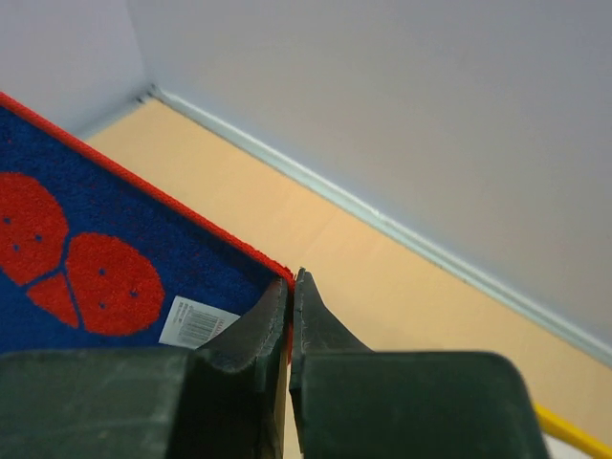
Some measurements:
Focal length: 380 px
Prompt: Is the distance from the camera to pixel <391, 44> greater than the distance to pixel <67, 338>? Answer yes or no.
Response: Yes.

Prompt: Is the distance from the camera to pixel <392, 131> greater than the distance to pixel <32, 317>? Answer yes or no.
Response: Yes.

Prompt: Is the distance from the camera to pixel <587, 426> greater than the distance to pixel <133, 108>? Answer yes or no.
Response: No.

